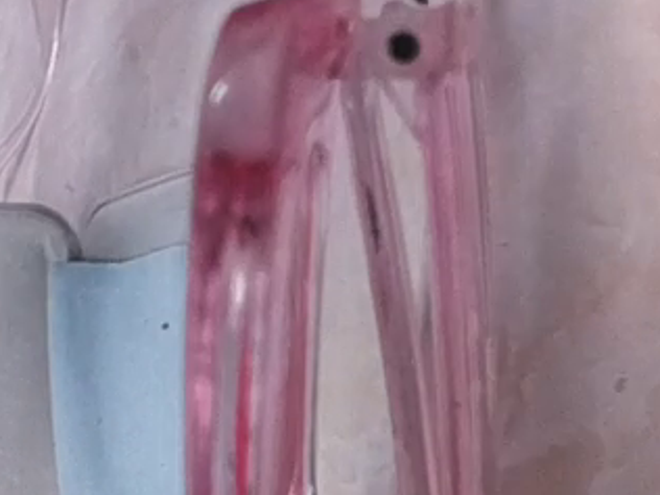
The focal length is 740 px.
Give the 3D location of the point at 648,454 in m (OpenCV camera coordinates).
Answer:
(0.052, 0.034, 0.110)

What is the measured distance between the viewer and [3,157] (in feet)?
0.979

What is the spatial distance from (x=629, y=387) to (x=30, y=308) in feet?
0.550

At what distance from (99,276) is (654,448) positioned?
0.155m

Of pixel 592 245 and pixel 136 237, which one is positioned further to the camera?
pixel 136 237

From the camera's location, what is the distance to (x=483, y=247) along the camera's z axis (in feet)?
0.434

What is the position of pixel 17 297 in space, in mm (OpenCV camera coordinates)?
(-93, 15, 206)

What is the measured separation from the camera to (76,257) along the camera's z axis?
0.210 metres

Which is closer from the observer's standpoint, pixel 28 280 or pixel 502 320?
pixel 502 320

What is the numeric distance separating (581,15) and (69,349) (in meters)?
0.160

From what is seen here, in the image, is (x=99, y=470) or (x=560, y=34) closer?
(x=560, y=34)

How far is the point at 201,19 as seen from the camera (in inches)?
7.96

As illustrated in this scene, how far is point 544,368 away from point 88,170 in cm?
17.2

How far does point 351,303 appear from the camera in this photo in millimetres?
155

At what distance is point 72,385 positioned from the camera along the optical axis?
20.0 centimetres

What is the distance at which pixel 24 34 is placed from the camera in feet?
0.971

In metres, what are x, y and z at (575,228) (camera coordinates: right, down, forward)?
(0.042, -0.003, 0.122)

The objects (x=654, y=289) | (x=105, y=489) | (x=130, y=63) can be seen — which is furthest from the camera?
(x=130, y=63)

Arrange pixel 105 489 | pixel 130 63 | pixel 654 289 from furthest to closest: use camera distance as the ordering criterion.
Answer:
pixel 130 63 → pixel 105 489 → pixel 654 289

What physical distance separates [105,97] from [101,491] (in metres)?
0.127

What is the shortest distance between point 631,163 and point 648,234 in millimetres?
12

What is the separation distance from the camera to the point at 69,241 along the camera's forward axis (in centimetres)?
20.8

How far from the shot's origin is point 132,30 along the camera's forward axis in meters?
0.229
